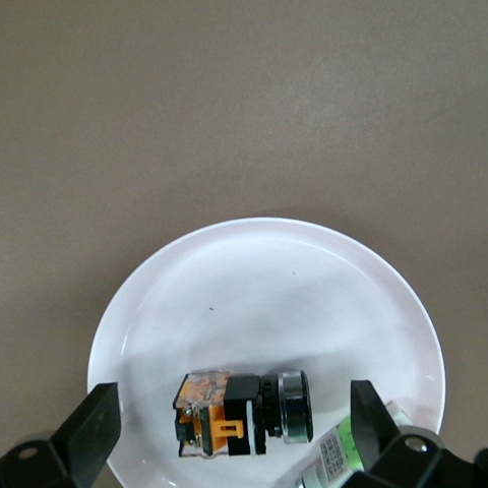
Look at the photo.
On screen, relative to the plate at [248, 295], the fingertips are lower.
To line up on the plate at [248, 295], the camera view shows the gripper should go up.
